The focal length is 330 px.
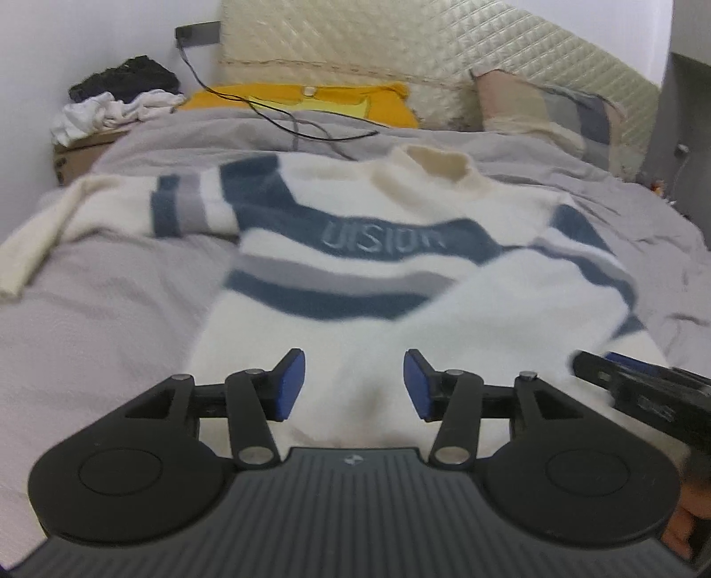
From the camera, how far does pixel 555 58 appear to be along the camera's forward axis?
33.27 inches

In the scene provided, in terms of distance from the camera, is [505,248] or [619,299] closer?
[619,299]

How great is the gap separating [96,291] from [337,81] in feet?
3.144

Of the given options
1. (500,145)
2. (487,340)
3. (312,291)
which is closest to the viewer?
(487,340)

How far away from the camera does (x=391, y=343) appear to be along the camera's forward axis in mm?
238

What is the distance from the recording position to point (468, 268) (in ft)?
1.016

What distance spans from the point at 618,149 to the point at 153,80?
1.788 metres

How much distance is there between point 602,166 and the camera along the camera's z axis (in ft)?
3.061

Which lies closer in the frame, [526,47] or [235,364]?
[235,364]

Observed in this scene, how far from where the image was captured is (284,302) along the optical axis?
0.281 metres

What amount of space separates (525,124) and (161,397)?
1.087m

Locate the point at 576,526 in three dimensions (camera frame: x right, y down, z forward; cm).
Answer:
(3.7, 4.1, 3.5)

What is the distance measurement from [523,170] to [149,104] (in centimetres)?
101.7

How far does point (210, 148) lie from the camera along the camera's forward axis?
0.550 m

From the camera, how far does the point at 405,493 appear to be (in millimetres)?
51

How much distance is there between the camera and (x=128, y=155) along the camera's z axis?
1.675 ft

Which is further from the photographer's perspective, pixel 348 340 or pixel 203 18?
pixel 203 18

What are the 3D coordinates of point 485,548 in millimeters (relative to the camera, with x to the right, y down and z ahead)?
(20, 42, 37)

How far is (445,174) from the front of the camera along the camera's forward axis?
0.525 metres

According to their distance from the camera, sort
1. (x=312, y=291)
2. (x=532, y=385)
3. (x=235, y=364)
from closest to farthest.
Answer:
(x=532, y=385) → (x=235, y=364) → (x=312, y=291)

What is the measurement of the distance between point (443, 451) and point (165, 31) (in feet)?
4.699

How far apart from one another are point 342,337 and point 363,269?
0.298 ft

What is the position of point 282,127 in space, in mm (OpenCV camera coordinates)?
(-142, -298, 591)
